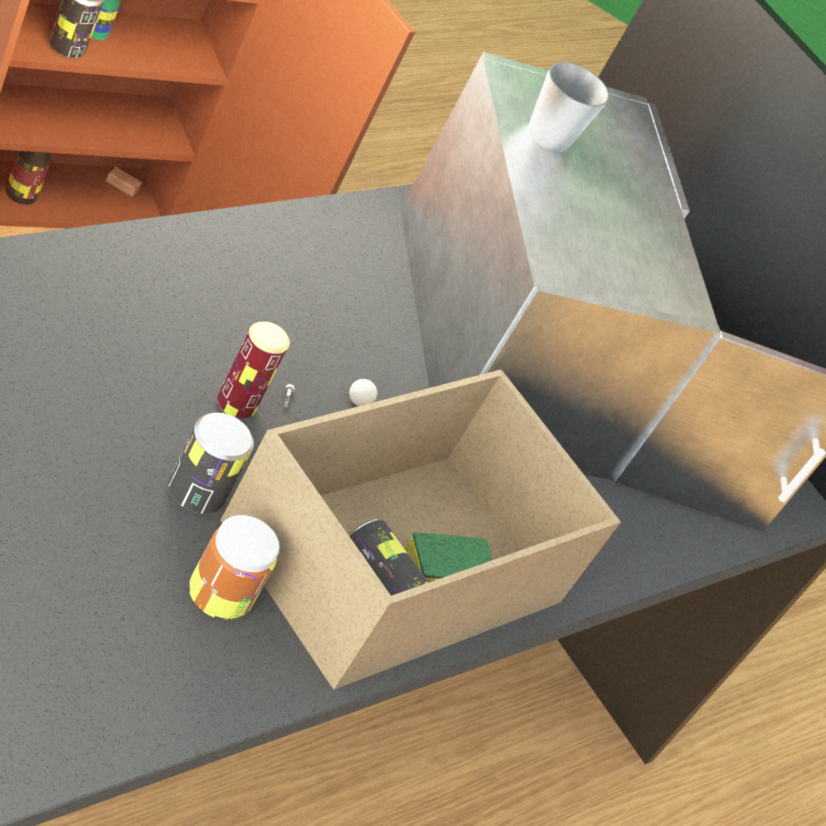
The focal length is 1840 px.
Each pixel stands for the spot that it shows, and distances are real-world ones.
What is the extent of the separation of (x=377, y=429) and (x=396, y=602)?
310 mm

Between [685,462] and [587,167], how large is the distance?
0.429 metres

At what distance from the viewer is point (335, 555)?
2076mm

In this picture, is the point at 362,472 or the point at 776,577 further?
the point at 776,577

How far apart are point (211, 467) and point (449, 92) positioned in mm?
2303

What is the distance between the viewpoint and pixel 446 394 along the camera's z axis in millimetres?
2310

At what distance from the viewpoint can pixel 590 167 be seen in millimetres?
2524

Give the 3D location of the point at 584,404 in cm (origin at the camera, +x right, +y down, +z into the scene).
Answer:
(22.9, -1.2, 245.3)

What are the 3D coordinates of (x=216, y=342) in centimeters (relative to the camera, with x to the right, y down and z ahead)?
(-26.1, -9.4, 244.5)

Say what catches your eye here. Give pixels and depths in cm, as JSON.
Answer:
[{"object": "can", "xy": [211, 462], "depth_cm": 216.3}]

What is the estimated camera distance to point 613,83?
291.6 centimetres

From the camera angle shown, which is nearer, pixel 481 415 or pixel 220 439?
pixel 220 439

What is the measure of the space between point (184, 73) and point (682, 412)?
4.144 ft

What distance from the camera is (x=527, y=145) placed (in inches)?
98.31

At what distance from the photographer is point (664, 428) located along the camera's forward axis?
2.495m

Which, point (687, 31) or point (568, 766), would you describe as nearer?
point (687, 31)

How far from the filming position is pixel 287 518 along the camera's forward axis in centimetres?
213.2

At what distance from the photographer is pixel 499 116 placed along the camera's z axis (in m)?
2.518
